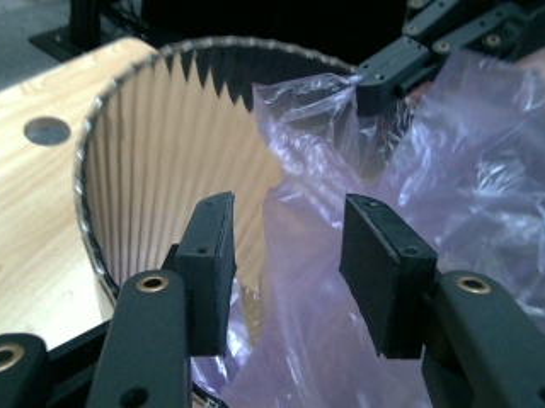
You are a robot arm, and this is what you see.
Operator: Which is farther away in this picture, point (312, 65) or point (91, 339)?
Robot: point (312, 65)
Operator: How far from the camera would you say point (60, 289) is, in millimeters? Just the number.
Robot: 326
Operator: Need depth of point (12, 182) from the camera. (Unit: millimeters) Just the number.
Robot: 371
